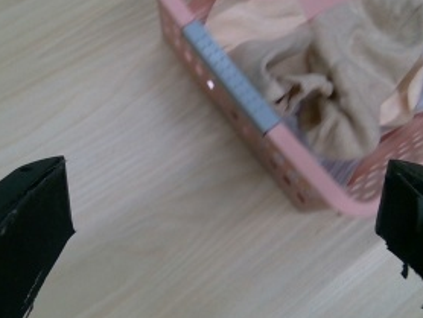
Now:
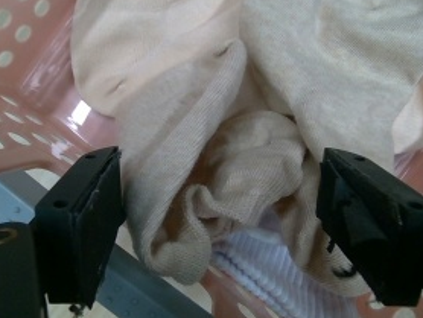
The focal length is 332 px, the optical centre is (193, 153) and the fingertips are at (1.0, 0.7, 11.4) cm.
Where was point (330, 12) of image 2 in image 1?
[358, 36]
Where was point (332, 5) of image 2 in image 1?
[360, 33]
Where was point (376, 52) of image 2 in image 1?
[379, 61]
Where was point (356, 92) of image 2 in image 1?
[365, 75]
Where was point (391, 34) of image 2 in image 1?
[388, 52]
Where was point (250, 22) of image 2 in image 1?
[317, 26]
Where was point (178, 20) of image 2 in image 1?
[269, 26]
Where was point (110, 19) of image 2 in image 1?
[233, 12]
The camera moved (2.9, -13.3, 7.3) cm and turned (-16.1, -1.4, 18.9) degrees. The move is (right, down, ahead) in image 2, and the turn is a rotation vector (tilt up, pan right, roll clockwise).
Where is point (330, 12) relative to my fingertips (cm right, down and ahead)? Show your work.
Match in image 1: (358, 36)
Lens distortion: small
With the camera's turn undone = (358, 36) rotated by (16.1, 1.4, -18.9) degrees = (326, -148)
Disparity in y = -148 - 12 = -160 px
Pixels from centre = -148 - 153 = -301 px
Depth = (focal length * move down - pixels from centre * move ahead) / disparity = (332 * (-13.3) - (-301) * 7.3) / (-160) = (-4415.6 - (-2197.3)) / (-160) = -2218.3 / (-160) = 13.9 cm
Right of the camera = (x - centre x) * depth / focal length = (330 - 193) * 13.9 / 332 = 5.7 cm
Down from the camera = (y - centre y) * depth / focal length = (12 - 153) * 13.9 / 332 = -5.9 cm
From the fingertips = (right, down, depth) - fingertips = (5.7, -5.9, 13.9) - (1.0, 0.7, 11.4) = (4.7, -6.6, 2.5) cm
Between the fingers? no
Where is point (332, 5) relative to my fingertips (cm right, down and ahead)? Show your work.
Match in image 1: (360, 33)
Lens distortion: small
With the camera's turn undone = (360, 33) rotated by (16.1, 1.4, -18.9) degrees = (328, -153)
Disparity in y = -153 - 5 = -158 px
Pixels from centre = -153 - 153 = -306 px
Depth = (focal length * move down - pixels from centre * move ahead) / disparity = (332 * (-13.3) - (-306) * 7.3) / (-158) = (-4415.6 - (-2233.8)) / (-158) = -2181.8 / (-158) = 13.8 cm
Right of the camera = (x - centre x) * depth / focal length = (332 - 193) * 13.8 / 332 = 5.8 cm
Down from the camera = (y - centre y) * depth / focal length = (5 - 153) * 13.8 / 332 = -6.2 cm
From the fingertips = (right, down, depth) - fingertips = (5.8, -6.2, 13.8) - (1.0, 0.7, 11.4) = (4.8, -6.9, 2.4) cm
Between the fingers? no
